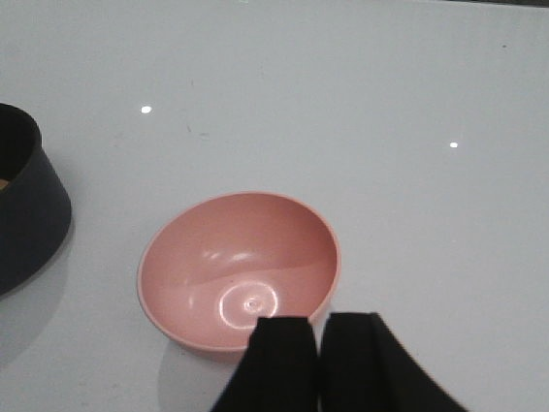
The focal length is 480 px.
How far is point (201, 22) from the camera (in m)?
0.72
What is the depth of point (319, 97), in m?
0.56
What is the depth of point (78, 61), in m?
0.65
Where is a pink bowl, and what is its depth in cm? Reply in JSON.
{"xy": [242, 257], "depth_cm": 37.3}
